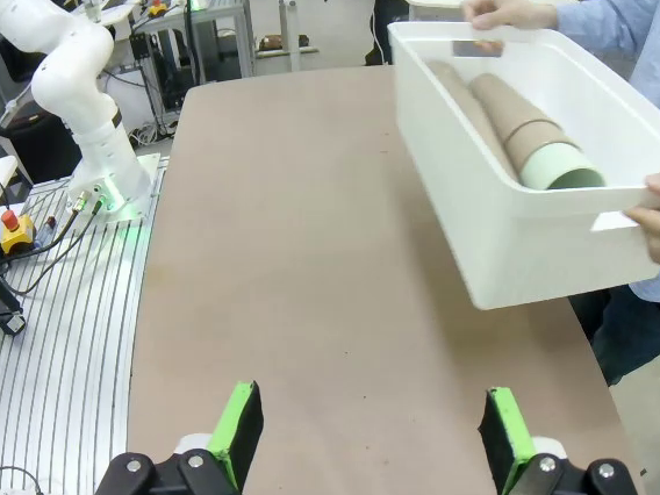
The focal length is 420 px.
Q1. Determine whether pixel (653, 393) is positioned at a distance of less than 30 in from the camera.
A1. Nope

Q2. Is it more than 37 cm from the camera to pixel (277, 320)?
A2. Yep

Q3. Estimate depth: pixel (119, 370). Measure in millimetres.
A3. Roughly 634 mm

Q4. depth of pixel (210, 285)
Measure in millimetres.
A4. Roughly 573 mm

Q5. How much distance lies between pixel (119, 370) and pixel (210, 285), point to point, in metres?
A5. Roughly 0.258 m

